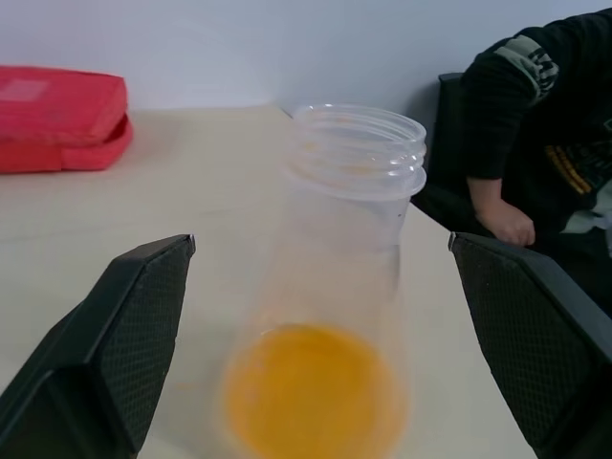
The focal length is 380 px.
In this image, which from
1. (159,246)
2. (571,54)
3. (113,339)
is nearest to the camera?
(113,339)

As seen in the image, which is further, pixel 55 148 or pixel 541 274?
pixel 55 148

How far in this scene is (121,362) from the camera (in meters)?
0.061

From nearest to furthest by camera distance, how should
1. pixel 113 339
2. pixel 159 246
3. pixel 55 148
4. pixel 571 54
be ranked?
pixel 113 339, pixel 159 246, pixel 55 148, pixel 571 54

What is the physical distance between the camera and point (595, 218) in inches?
35.94

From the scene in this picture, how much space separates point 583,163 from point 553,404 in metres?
1.039

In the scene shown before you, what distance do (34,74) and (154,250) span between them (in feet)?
1.930

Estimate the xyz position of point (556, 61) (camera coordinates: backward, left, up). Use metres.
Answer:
(-0.740, -0.505, 0.337)

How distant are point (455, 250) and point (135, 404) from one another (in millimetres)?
80

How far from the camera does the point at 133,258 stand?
0.074 meters

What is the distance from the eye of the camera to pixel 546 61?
0.736 m

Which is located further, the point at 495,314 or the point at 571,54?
the point at 571,54

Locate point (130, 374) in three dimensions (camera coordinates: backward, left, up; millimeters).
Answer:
(-63, 29, -25)

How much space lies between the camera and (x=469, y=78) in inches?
30.96

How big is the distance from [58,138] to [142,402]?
454 millimetres

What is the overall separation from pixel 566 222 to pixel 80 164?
100.4 cm

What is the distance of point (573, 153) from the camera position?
87.0 centimetres

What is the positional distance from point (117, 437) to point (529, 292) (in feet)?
0.248

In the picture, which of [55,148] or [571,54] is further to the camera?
[571,54]

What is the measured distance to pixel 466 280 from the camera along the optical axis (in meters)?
0.091

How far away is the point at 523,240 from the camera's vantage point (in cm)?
84.0

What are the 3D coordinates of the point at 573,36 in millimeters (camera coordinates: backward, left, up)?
(-742, -540, 387)

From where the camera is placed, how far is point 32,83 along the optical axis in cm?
48.6
